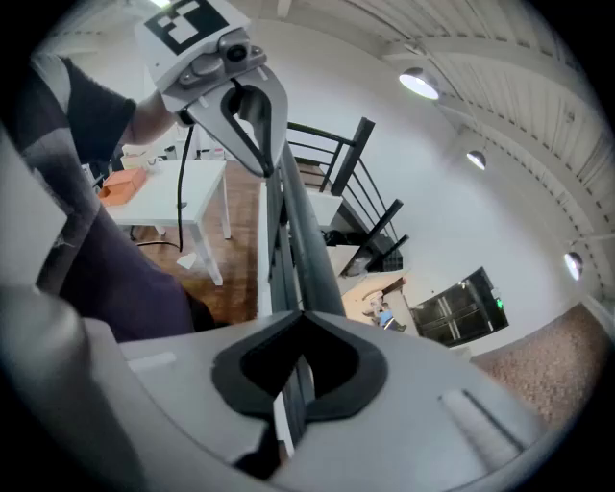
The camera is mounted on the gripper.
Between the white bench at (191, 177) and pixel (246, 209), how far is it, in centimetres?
About 105.3 centimetres apart.

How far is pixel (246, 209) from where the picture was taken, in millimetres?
Around 1803 millimetres.

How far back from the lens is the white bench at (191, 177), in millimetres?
It's about 750 millimetres away.

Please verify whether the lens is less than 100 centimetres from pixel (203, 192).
Yes.

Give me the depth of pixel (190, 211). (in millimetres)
Its depth is about 596 millimetres.

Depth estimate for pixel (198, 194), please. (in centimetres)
That's 67.9 centimetres.

